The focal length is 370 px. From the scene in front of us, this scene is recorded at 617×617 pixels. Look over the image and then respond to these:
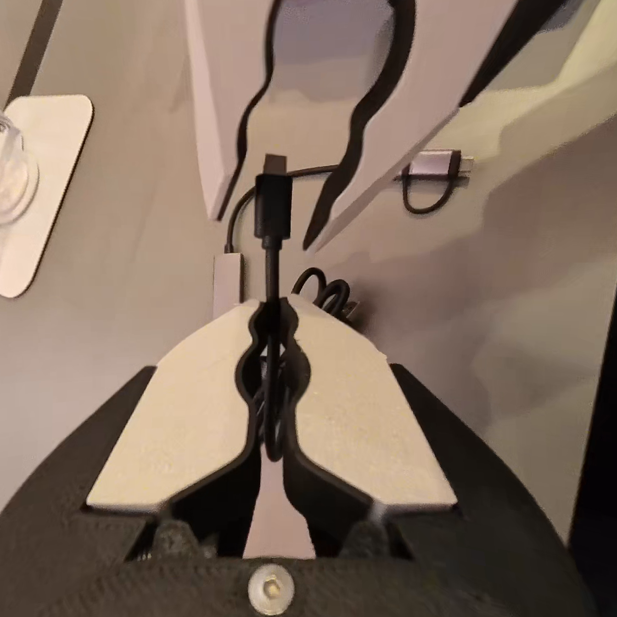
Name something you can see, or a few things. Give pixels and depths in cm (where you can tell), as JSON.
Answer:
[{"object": "black USB-C cable", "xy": [272, 268]}, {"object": "grey adapter", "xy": [434, 168], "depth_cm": 23.6}, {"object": "grey table", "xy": [120, 225], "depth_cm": 32.6}]

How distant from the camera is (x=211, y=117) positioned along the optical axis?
0.106m

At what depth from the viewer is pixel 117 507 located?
57 millimetres

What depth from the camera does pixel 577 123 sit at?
0.225 metres

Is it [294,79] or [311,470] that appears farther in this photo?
[294,79]

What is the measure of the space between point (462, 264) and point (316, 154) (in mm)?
130

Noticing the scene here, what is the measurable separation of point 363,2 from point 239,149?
262mm

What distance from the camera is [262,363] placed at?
0.167 meters

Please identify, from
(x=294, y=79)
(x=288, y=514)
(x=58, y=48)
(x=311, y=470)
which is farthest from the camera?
(x=58, y=48)

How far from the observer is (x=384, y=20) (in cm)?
28.4

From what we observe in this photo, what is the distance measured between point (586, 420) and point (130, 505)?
208 mm

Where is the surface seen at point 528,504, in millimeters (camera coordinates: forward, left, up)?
(65, -37, -34)

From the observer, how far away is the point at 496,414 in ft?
0.654

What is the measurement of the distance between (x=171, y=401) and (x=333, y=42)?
31.1 centimetres

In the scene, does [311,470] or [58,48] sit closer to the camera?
[311,470]

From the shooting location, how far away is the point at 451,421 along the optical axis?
80 millimetres

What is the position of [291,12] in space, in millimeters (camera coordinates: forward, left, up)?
(317, 17, 237)

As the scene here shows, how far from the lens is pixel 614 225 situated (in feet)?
0.676
